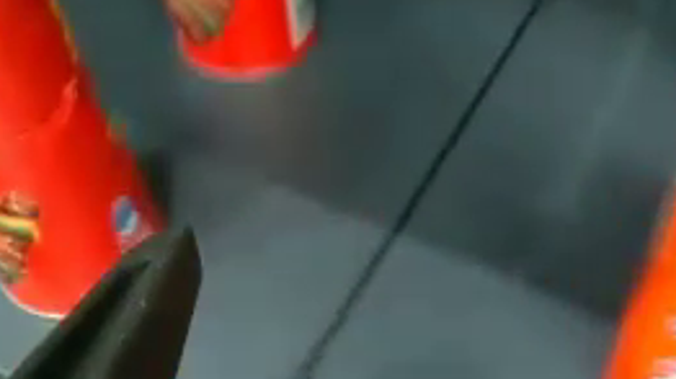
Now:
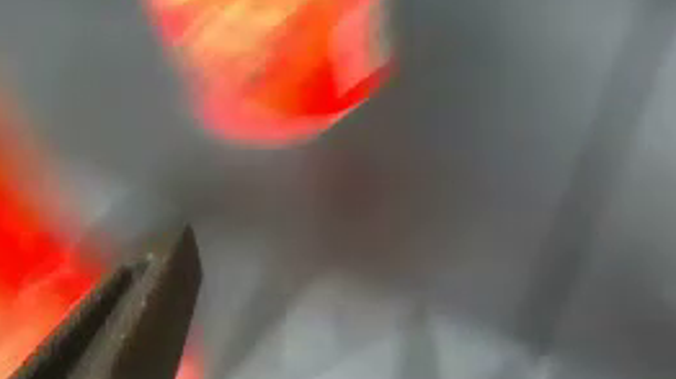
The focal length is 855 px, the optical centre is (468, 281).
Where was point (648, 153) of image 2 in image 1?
[501, 109]
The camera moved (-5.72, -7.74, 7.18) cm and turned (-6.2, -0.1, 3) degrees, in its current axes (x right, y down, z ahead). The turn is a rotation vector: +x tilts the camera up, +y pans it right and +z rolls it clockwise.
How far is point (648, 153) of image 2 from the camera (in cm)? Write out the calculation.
In image 1: (501, 109)
Lens distortion: small
Corrected for the turn = (501, 109) rotated by (6.2, 0.1, -3) degrees = (492, 9)
Disparity in x = 492 − 648 = -156 px
Pixels from centre = 492 − 468 = 24 px
Depth = (focal length × move right − pixels from centre × move ahead) / disparity = (855 × (-5.72) − 24 × 7.18) / (-156) = (-4890.6 − 172.32) / (-156) = -5062.92 / (-156) = 32.5 cm
